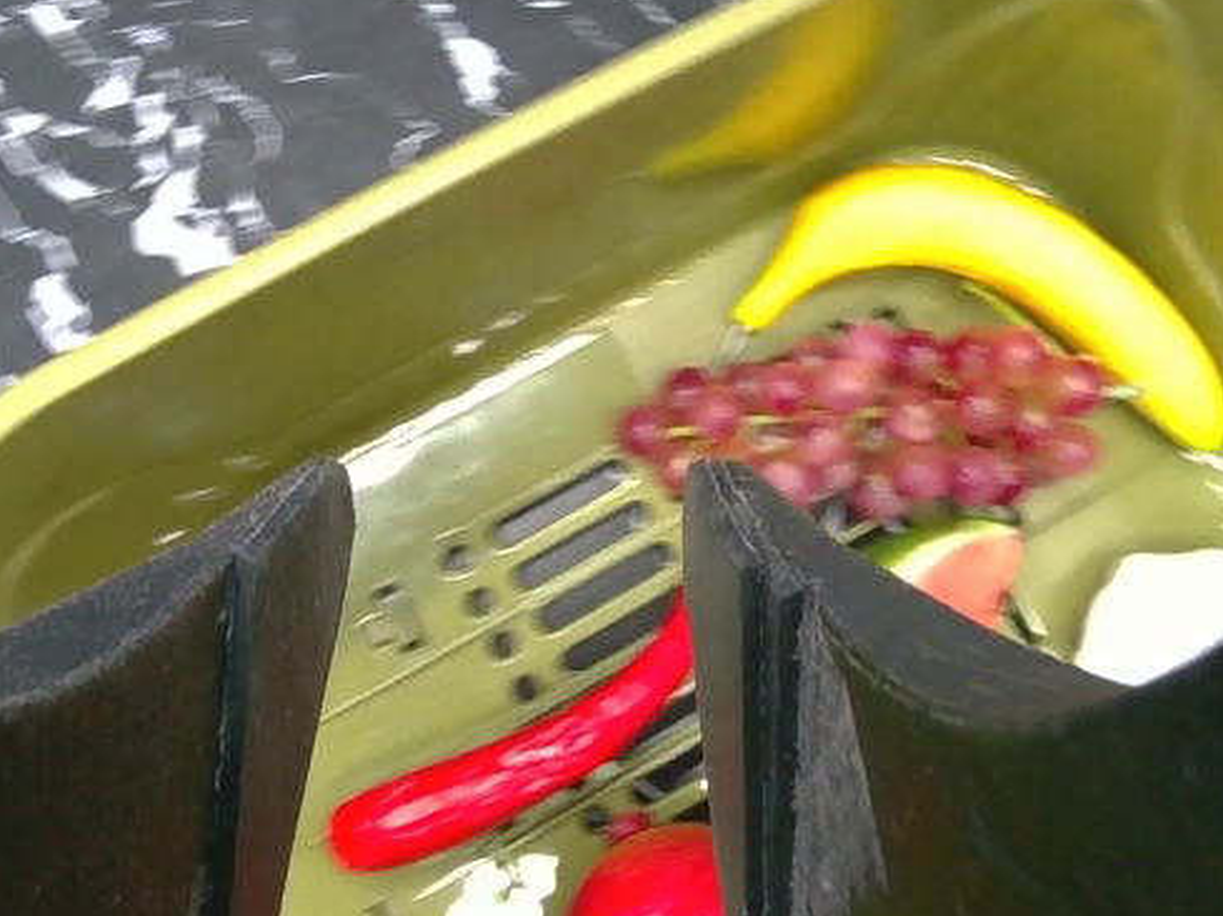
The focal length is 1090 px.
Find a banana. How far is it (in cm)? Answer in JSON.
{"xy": [989, 259], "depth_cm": 34.7}
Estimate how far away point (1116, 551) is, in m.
0.361
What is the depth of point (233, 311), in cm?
22.8
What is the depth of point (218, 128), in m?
0.404
